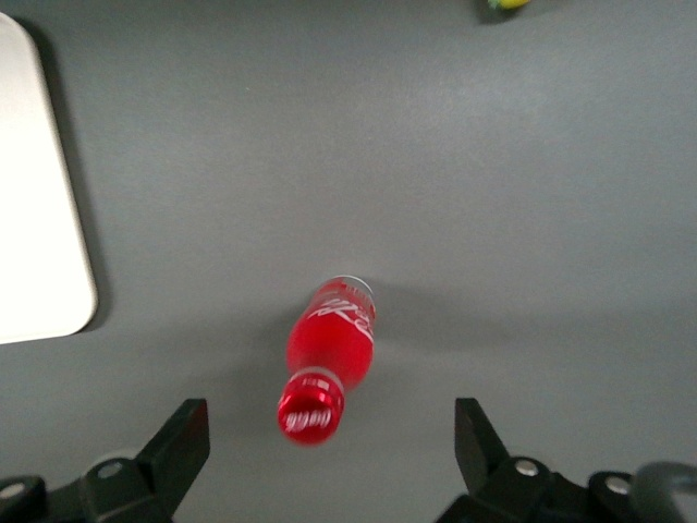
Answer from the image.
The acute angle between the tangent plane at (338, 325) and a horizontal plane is 78 degrees.
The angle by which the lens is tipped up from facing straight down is 9 degrees.
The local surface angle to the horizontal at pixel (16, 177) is 1 degree.
